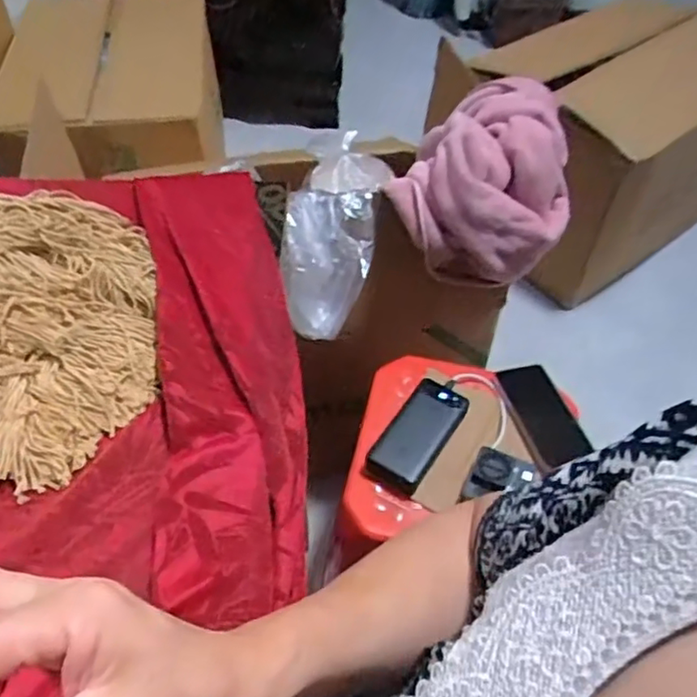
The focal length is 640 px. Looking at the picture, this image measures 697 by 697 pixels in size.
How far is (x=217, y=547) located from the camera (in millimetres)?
396

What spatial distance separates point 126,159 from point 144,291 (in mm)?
1004

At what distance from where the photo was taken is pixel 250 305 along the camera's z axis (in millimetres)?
521

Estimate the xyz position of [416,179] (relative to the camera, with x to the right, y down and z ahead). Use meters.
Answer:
(0.092, -0.228, 0.861)

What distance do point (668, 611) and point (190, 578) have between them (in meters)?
0.259

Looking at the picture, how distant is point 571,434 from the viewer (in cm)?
87.8

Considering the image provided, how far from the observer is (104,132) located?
1316mm

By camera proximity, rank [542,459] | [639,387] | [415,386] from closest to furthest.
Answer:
[542,459] → [415,386] → [639,387]

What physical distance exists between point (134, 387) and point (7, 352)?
0.091m

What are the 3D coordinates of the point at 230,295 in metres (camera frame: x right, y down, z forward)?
(-0.096, -0.043, 0.521)

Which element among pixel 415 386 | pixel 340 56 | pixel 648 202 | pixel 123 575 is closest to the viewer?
pixel 123 575

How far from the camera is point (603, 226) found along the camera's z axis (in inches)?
57.12

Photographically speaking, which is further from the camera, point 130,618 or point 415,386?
point 415,386

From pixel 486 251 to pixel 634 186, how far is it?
757 mm

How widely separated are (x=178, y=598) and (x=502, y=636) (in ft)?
0.624

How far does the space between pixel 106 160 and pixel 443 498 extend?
1.026 m

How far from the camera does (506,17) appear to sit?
253.3 centimetres

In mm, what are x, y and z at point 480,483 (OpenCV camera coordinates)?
(158, 162, 767)

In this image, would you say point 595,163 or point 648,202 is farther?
point 648,202

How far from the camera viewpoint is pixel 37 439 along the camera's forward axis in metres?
0.429

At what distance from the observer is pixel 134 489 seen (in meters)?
0.427

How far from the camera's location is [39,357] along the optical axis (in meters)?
0.457

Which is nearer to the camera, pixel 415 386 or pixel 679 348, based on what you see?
pixel 415 386
